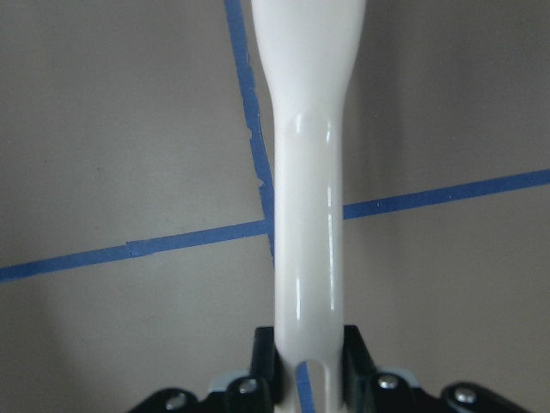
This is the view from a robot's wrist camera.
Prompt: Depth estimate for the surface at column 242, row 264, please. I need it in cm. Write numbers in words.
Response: twenty-seven centimetres

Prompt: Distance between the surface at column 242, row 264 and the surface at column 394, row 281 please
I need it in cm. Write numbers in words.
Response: ten centimetres

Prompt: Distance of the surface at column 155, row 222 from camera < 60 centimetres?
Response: yes

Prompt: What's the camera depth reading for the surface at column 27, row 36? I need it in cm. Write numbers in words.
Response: twenty-five centimetres

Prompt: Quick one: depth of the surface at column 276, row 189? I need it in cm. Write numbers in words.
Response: fourteen centimetres

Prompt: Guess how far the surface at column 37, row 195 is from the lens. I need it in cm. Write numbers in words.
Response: twenty-seven centimetres

